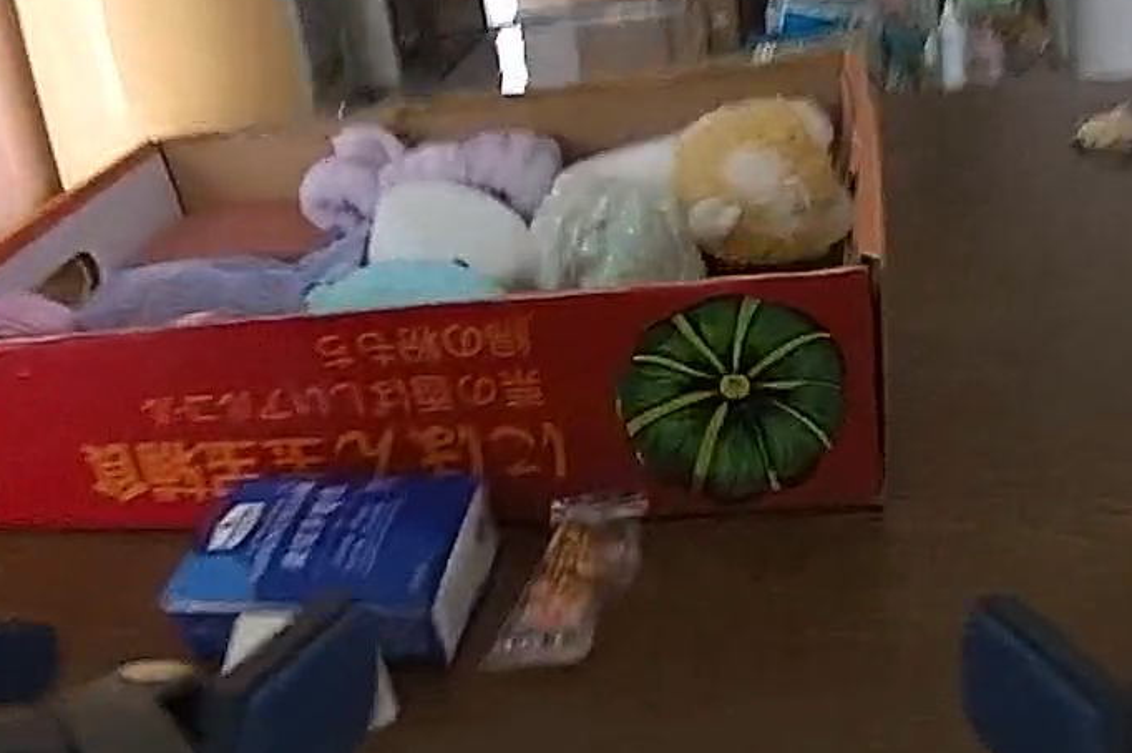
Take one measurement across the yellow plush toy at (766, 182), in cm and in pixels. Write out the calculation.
Actual size ≈ 5.4 cm
Edge pixels: (679, 206), (833, 165)
Size in pixels = √((833 − 679)² + (206 − 165)²) = 159 px
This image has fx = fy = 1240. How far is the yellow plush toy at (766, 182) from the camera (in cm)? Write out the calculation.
Distance from the camera = focal length × actual size ÷ size in pixels = 1240 × 5.4 ÷ 159 = 42.1 cm
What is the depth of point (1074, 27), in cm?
202.6
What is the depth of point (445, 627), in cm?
28.3
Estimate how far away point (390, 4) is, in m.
4.117
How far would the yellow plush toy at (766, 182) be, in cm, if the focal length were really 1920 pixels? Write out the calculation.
Distance from the camera = focal length × actual size ÷ size in pixels = 1920 × 5.4 ÷ 159 = 65.2 cm
